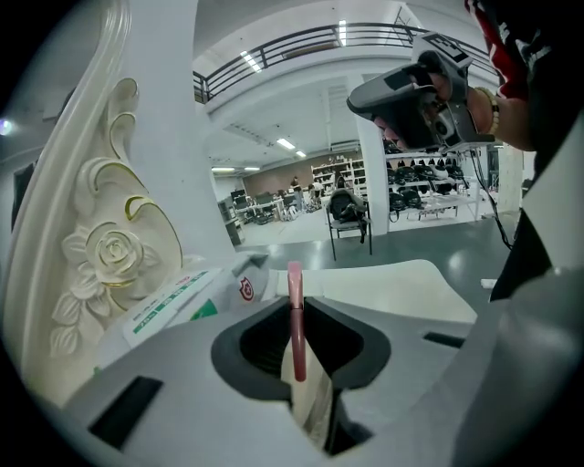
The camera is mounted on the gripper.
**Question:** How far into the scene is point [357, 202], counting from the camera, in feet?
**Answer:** 5.0

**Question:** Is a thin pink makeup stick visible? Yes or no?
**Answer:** yes

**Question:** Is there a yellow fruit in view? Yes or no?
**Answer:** no

